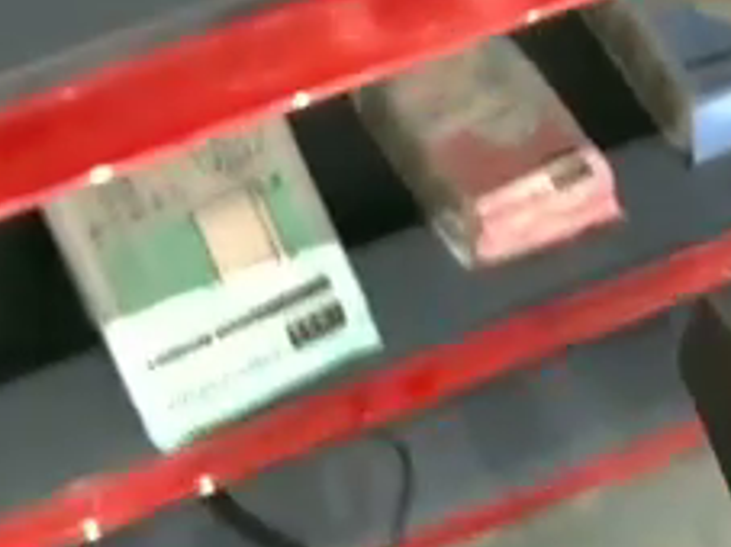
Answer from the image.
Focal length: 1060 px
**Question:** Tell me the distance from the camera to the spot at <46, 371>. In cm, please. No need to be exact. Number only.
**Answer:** 75

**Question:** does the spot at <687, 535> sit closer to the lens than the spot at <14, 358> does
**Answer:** No.

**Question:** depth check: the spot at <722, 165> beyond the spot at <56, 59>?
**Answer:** Yes.

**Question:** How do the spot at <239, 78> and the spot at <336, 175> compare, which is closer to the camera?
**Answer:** spot at <239, 78>

